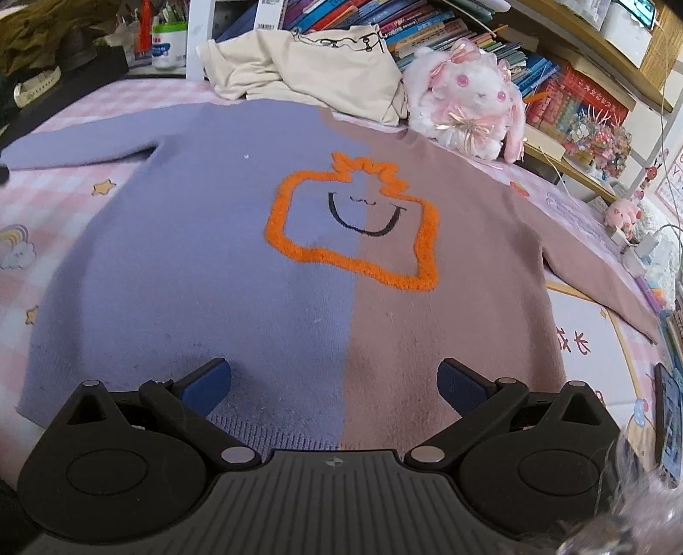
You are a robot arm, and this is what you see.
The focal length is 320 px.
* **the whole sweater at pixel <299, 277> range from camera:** 0.204 m
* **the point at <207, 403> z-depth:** 0.102 m
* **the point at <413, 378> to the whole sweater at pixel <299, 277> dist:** 0.094 m
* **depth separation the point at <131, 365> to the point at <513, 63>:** 0.304 m
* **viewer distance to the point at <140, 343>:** 0.150 m
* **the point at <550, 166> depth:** 0.523 m
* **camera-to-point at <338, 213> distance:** 0.254 m
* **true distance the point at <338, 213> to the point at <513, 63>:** 0.518 m
